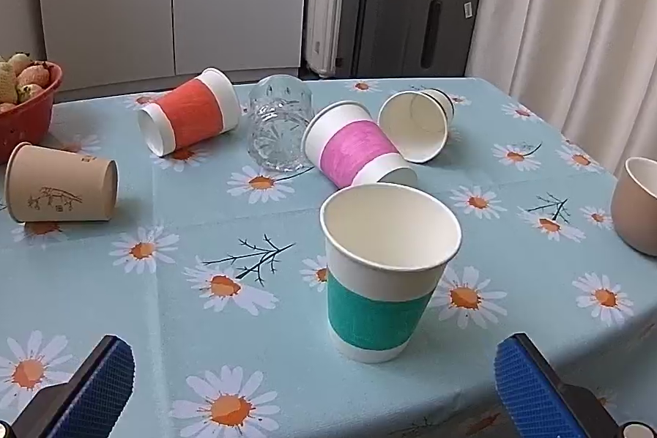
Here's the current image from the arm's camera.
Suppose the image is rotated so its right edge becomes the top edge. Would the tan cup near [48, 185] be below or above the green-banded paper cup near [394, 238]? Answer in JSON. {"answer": "below"}
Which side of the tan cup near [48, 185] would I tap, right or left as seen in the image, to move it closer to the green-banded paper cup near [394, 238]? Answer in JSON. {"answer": "left"}
